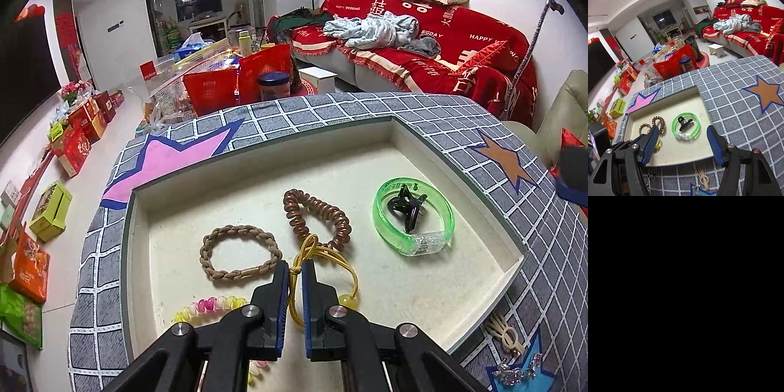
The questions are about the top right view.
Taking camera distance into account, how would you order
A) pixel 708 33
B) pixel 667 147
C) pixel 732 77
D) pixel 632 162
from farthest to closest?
pixel 708 33, pixel 732 77, pixel 667 147, pixel 632 162

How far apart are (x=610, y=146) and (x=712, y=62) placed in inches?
64.85

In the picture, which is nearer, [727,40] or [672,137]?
[672,137]

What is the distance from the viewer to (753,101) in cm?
21.7

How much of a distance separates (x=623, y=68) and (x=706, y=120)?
2.659 meters

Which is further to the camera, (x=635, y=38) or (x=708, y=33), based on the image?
(x=635, y=38)

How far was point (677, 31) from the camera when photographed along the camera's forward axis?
14.774 ft

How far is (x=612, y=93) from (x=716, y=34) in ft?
7.962

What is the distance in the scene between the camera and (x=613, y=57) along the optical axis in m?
2.217

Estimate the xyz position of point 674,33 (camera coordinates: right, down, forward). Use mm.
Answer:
(-631, -3772, 4569)

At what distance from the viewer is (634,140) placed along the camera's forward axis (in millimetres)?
202

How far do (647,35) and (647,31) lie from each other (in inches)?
15.58

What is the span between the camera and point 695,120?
24.5cm

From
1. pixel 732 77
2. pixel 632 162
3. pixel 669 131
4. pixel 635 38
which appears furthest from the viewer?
pixel 635 38

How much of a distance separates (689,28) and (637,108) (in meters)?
5.848

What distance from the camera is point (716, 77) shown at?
1.110 ft

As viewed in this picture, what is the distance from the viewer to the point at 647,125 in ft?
0.945

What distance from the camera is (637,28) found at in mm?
3113

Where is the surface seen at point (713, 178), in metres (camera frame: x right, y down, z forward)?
(0.059, 0.162, 0.135)

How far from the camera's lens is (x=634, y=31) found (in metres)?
3.155

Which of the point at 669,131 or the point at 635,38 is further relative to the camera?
the point at 635,38

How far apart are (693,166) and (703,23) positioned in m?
2.870

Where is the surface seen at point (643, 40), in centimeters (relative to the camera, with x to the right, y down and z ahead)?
(-198.3, -280.0, 362.0)
